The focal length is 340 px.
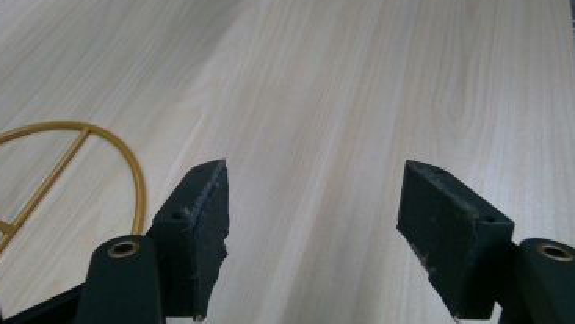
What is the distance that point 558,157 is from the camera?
0.628 feet

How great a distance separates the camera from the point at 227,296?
6.59 inches

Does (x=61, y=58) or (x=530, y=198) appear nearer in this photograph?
(x=530, y=198)

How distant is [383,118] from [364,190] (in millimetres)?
53

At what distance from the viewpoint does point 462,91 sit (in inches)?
8.69

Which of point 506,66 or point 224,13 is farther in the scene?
point 224,13

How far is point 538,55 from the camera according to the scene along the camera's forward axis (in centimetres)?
23.2

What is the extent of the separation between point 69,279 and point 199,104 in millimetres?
129

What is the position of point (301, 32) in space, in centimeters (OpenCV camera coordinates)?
(1.1, -10.0, 26.3)

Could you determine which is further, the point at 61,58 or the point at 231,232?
the point at 61,58

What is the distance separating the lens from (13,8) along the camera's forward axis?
1.038 feet

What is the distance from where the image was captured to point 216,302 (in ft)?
0.546

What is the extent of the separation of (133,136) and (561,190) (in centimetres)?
25.4

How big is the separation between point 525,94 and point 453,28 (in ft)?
0.236

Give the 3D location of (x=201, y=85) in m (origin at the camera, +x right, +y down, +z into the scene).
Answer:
(-0.062, -0.055, 0.243)

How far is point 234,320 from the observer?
0.530 ft

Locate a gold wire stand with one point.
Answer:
(58,171)

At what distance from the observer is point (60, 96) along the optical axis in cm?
25.0
